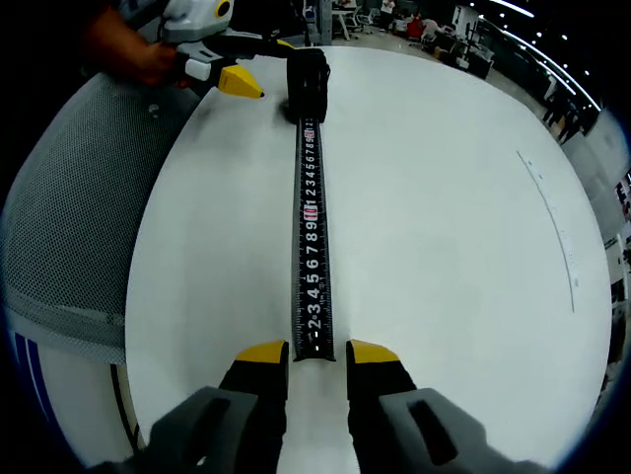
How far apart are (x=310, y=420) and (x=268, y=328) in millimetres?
76

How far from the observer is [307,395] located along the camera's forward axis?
115 millimetres

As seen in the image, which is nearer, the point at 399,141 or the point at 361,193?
the point at 361,193

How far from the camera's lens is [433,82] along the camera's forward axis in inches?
11.75

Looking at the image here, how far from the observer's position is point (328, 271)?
140mm

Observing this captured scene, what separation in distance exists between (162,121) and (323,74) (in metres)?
0.243

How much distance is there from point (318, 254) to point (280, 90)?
282 millimetres

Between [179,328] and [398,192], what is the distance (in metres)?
0.224

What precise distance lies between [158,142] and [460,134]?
0.433m

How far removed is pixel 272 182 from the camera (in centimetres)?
18.2

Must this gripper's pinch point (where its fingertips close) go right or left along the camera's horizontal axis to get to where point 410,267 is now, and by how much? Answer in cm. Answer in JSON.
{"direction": "right", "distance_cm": 6.7}

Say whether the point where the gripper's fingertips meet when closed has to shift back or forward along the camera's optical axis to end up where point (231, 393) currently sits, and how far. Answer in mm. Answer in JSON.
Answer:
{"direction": "back", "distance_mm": 70}

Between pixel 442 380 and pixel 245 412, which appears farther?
pixel 442 380

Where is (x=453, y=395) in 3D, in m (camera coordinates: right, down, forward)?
(0.108, 0.122, 0.107)

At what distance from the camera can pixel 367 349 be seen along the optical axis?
93mm

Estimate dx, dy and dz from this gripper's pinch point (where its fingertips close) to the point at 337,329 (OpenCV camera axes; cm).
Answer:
(0.9, -0.3, 0.9)

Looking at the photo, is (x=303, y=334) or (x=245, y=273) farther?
(x=245, y=273)

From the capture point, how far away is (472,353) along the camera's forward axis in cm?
11.9

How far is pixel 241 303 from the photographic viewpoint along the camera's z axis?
0.141 metres

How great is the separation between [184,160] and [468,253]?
32.6 cm

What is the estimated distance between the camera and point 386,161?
191mm

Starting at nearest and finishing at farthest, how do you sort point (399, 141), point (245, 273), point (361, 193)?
point (245, 273) → point (361, 193) → point (399, 141)

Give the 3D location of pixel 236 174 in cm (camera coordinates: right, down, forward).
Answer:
(-8.3, -6.9, 18.9)

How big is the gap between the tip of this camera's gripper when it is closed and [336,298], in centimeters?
3.0

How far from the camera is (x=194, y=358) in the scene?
123 mm

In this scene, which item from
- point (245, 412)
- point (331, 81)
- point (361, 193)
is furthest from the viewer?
point (331, 81)

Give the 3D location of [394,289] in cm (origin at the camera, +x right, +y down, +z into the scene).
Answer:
(5.6, 3.4, 14.3)
